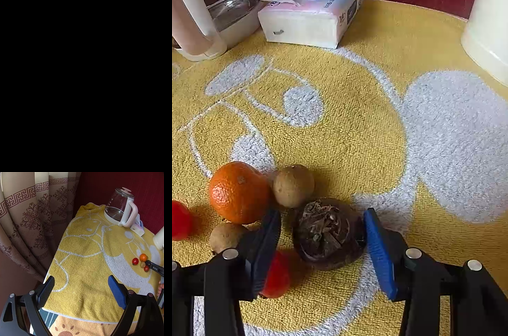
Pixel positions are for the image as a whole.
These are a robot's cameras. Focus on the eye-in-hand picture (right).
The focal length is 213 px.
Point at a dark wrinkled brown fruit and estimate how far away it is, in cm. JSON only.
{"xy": [326, 234], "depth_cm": 10.4}
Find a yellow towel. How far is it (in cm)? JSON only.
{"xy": [357, 113], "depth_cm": 15.8}
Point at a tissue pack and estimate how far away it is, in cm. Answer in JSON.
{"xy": [312, 17], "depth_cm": 17.6}
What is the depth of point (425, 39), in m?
0.206
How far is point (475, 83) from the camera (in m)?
0.168
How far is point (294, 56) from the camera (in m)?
0.204
